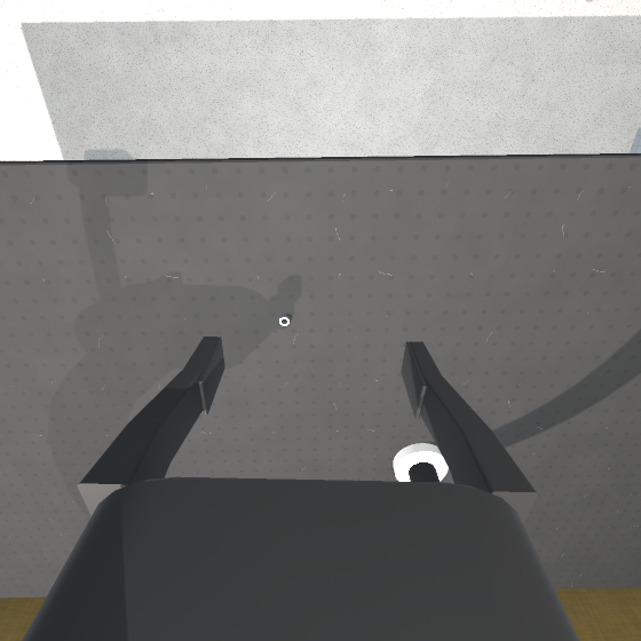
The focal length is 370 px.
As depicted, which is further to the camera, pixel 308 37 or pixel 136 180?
pixel 308 37

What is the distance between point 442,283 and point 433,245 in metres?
0.05

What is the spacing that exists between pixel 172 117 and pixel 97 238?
24.52 inches

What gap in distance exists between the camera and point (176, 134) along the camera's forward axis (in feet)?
3.03

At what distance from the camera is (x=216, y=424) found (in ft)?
1.92

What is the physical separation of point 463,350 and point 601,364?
0.21 m

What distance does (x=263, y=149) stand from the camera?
941 mm

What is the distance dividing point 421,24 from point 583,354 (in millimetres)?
784

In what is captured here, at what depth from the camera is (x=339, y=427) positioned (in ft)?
1.94

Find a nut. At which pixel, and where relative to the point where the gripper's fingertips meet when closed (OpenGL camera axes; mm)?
(286, 318), offset (-41, 21, -283)

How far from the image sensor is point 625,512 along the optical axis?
70.5 cm

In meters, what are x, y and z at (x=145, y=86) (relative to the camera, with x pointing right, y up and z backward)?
(-0.415, 0.556, -0.873)

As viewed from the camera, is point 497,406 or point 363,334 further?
point 497,406

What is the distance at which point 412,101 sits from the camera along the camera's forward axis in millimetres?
893

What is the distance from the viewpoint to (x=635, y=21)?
823 millimetres

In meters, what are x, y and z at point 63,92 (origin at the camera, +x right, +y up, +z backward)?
(-0.613, 0.545, -0.877)

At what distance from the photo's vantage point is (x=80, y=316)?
1.606 feet

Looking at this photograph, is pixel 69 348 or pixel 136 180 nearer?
pixel 136 180
